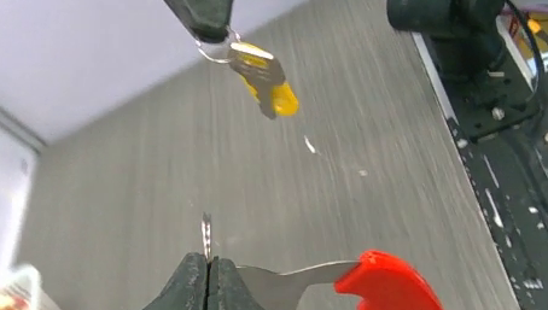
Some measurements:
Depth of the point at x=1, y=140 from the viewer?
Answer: About 96.4 centimetres.
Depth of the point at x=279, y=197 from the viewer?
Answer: About 62.8 centimetres.
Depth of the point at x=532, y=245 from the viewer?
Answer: About 46.1 centimetres.
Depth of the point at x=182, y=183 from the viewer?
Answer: About 73.0 centimetres.
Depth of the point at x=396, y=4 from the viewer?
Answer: About 52.1 centimetres.
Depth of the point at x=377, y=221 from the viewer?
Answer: About 54.6 centimetres.
